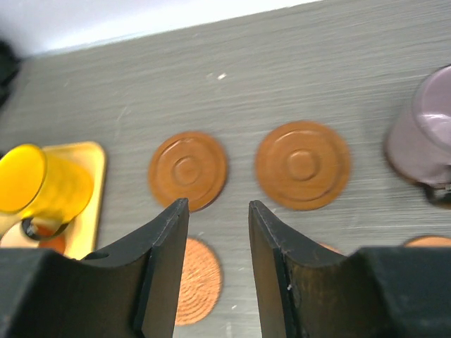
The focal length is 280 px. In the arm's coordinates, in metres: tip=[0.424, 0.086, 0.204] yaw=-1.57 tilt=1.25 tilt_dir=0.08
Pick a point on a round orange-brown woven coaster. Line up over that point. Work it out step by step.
Round orange-brown woven coaster: at (201, 284)
Going straight down, the gripper lands at: (260, 243)
Error right in the image ≈ -0.070 m
Error up in the image ≈ -0.044 m
Image right, in the arm's axes = (cos(yaw), sin(yaw)) = (cos(-1.57), sin(-1.57)) = (0.001, -1.000)
Image up, in the arm's axes = (-sin(yaw), cos(yaw)) = (1.000, 0.001)
Move = error right × image right + error up × image up = -0.070 × (0.001, -1.000) + (-0.044) × (1.000, 0.001) = (-0.044, 0.070) m
Target = tip + move = (0.424, 0.086) + (-0.044, 0.070) = (0.380, 0.156) m
Distance to move = √((-0.044)² + 0.070²) = 0.083 m
Lined up before moving (within 0.02 m)? 0.083 ≥ 0.02, so no
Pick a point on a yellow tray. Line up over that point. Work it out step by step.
Yellow tray: at (88, 154)
Going straight down, the gripper lands at: (260, 243)
Error right in the image ≈ -0.251 m
Error up in the image ≈ 0.138 m
Image right, in the arm's axes = (cos(yaw), sin(yaw)) = (cos(-1.57), sin(-1.57)) = (0.001, -1.000)
Image up, in the arm's axes = (-sin(yaw), cos(yaw)) = (1.000, 0.001)
Move = error right × image right + error up × image up = -0.251 × (0.001, -1.000) + 0.138 × (1.000, 0.001) = (0.138, 0.251) m
Target = tip + move = (0.424, 0.086) + (0.138, 0.251) = (0.562, 0.337) m
Distance to move = √(0.138² + 0.251²) = 0.286 m
Lined up before moving (within 0.02 m)? 0.286 ≥ 0.02, so no
